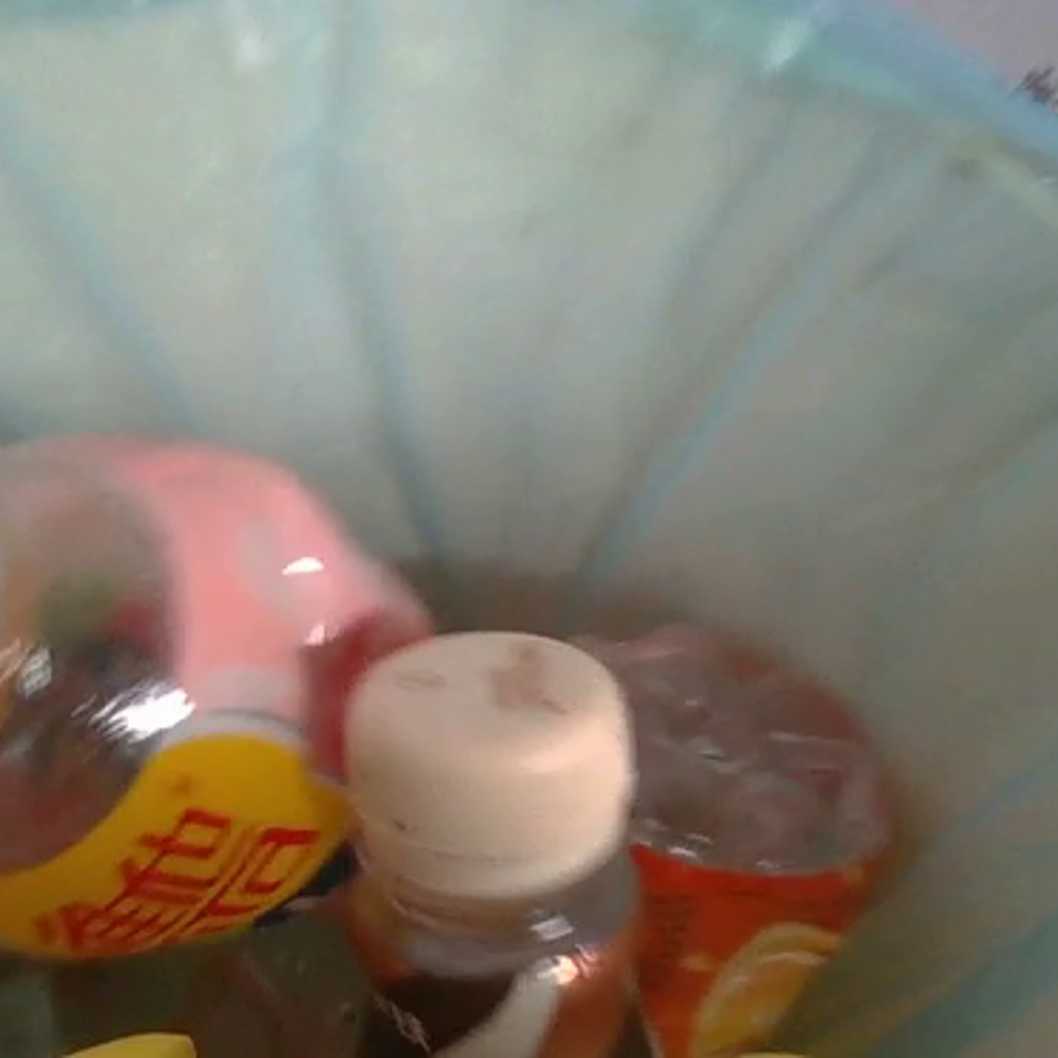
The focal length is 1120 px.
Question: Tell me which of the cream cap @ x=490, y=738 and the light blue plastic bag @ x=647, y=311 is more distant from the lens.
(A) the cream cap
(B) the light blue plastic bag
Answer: (B)

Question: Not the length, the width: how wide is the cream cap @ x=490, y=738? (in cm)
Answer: 3.1cm.

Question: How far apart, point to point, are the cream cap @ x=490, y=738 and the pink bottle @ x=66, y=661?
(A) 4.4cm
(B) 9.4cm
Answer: (A)

